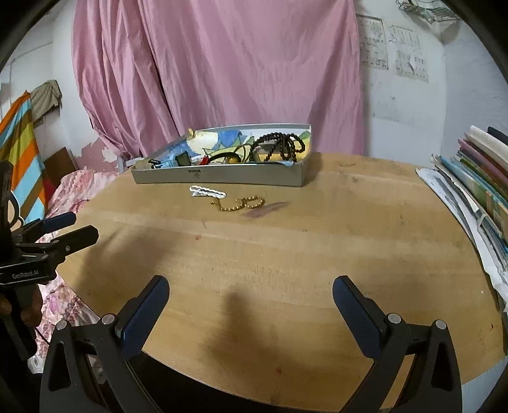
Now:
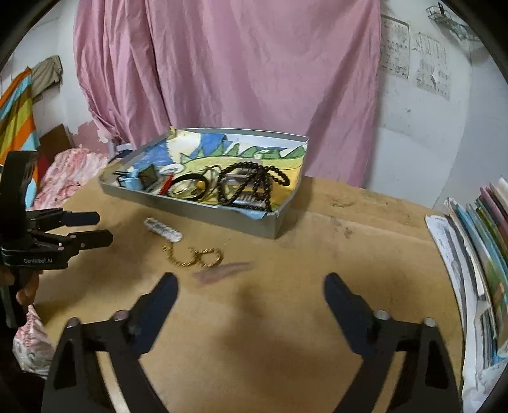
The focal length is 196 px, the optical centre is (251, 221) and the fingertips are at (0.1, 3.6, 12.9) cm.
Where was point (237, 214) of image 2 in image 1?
[273, 166]
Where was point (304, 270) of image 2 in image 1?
[329, 203]
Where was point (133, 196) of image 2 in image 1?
[173, 173]
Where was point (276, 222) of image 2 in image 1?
[301, 171]
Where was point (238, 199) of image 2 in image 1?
[269, 160]
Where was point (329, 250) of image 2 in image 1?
[344, 190]
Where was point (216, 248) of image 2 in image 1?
[257, 196]
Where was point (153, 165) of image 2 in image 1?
[187, 152]
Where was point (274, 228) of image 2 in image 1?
[300, 176]
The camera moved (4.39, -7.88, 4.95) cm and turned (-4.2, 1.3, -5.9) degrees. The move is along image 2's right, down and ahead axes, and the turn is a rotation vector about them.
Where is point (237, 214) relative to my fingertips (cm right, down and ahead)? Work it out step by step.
Match in image 1: (273, 166)
Lens distortion: small
Without the rotation = (273, 166) rotated by (4.2, -1.3, 5.9) degrees = (275, 153)
Parallax in y = 153 − 214 = -61 px
Pixels from centre = 153 − 221 = -68 px
Depth = (focal length × move down − pixels from centre × move ahead) / parallax = (196 × (-7.88) − (-68) × 4.95) / (-61) = (-1544.48 − (-336.6)) / (-61) = -1207.88 / (-61) = 19.8 cm
Right of the camera = (x − centre x) × depth / focal length = (237 − 251) × 19.8 / 196 = -1.4 cm
Down from the camera = (y − centre y) × depth / focal length = (214 − 221) × 19.8 / 196 = -0.7 cm
From the fingertips = (right, down, depth) − fingertips = (-1.4, -0.7, 19.8) − (0.1, 3.6, 12.9) = (-1.5, -4.3, 6.9) cm
Between the fingers? no
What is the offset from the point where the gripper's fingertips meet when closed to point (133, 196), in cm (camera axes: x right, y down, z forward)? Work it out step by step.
Match in image 1: (173, 173)
Lens distortion: large, but it has little effect on this depth
Without the rotation = (173, 173) rotated by (4.2, -1.3, 5.9) degrees = (172, 149)
Parallax in y = 149 − 196 = -47 px
Pixels from centre = 149 − 221 = -72 px
Depth = (focal length × move down − pixels from centre × move ahead) / parallax = (196 × (-7.88) − (-72) × 4.95) / (-47) = (-1544.48 − (-356.4)) / (-47) = -1188.08 / (-47) = 25.3 cm
Right of the camera ≈ -17.5 cm
Down from the camera ≈ -3.8 cm
From the fingertips = (right, down, depth) − fingertips = (-17.5, -3.8, 25.3) − (0.1, 3.6, 12.9) = (-17.6, -7.4, 12.4) cm
Between the fingers? no
